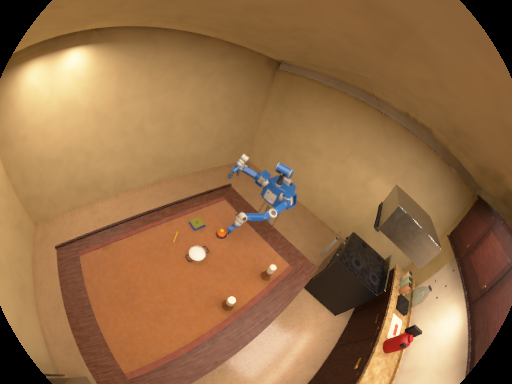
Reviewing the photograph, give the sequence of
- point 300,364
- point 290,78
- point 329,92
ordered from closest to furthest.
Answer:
point 300,364 → point 329,92 → point 290,78

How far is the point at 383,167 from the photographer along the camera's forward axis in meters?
2.54

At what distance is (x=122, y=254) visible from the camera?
109.6 cm

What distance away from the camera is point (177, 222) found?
1.58 m

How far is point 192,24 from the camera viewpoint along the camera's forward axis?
129.6 centimetres

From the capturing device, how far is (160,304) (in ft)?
3.07

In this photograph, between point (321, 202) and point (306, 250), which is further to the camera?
point (321, 202)

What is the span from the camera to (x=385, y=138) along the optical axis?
92.96 inches

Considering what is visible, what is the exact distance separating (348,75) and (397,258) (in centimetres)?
375.4

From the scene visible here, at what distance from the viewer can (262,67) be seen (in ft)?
10.23

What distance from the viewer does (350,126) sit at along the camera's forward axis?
2783 mm

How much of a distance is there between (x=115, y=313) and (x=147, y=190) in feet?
8.85

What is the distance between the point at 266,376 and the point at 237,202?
236.1 cm

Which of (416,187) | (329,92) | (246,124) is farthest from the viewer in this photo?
(246,124)

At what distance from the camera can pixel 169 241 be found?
1390 mm

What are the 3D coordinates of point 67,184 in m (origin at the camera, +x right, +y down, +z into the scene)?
(-3.274, -0.130, 1.596)

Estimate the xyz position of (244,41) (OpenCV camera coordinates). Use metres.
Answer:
(-0.191, -2.501, 2.014)

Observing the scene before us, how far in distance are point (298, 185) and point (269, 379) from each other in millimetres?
3930

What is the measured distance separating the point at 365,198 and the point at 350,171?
0.64 m

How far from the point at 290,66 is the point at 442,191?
13.495 ft

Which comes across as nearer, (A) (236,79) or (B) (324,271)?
(B) (324,271)

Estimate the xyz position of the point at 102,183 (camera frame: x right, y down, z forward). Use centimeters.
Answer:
(-284.7, -15.8, 221.3)

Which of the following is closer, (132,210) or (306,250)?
(132,210)
